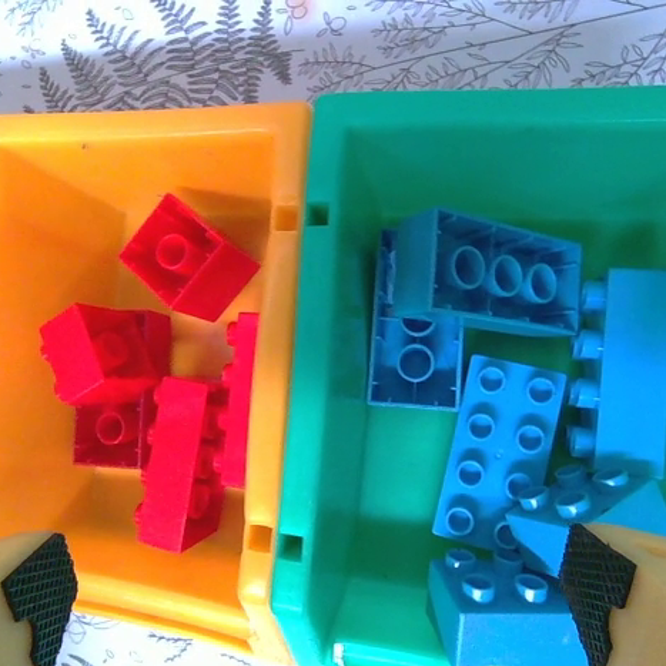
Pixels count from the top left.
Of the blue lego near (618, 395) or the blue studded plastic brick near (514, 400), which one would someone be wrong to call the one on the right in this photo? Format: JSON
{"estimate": "the blue studded plastic brick"}
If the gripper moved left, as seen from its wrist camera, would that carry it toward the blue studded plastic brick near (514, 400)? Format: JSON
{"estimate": "no"}
